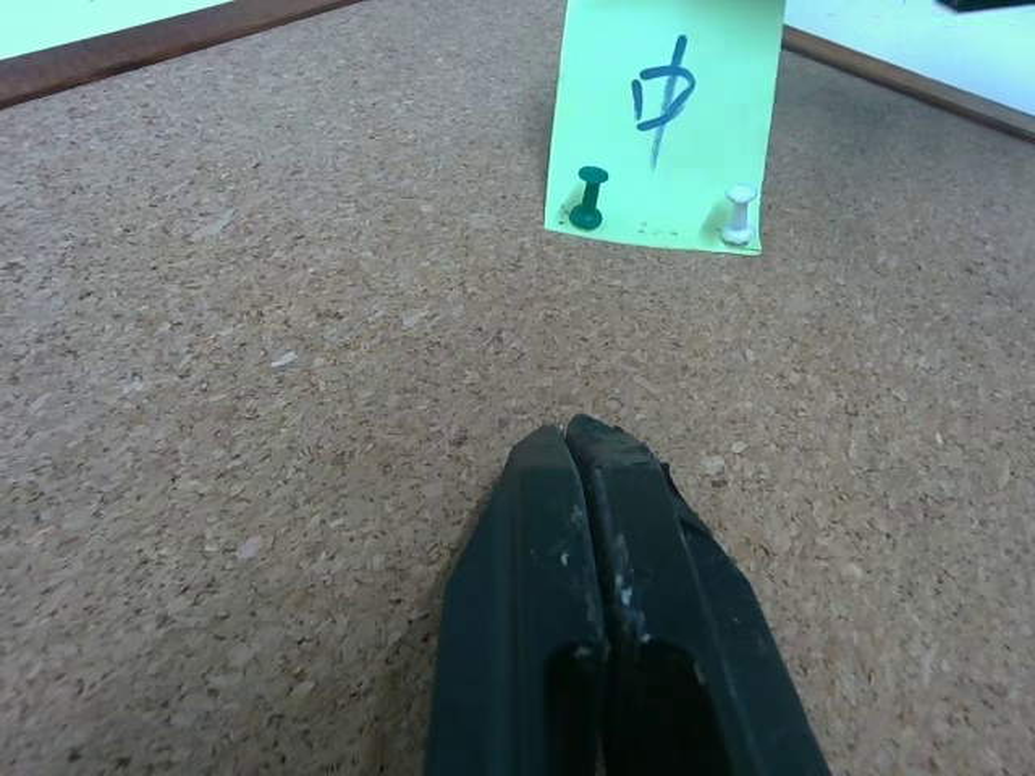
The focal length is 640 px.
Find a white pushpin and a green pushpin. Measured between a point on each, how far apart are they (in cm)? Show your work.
White pushpin: at (738, 233), depth ~ 15.0 cm
Green pushpin: at (587, 217), depth ~ 14.6 cm
Difference in the image plane ~ 3.6 cm
Depth difference = 15.0 - 14.6 = 0.4 cm
Distance = sqrt(difference in the image plane**2 + depth difference**2) = sqrt(3.6**2 + 0.4**2) = 3.6 cm
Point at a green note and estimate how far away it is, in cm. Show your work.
Position in the image: (667, 81)
Edge pixels: (557, 106), (769, 129)
Size in the image = sqrt((769 - 557)**2 + (129 - 106)**2) = 213 px
Physical size ~ 5.3 cm
Depth = focal length * physical size / size in the image = 640 * 5.3 / 213 = 15.9 cm
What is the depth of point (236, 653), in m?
0.081
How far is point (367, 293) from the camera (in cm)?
12.5
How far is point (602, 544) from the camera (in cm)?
6.9
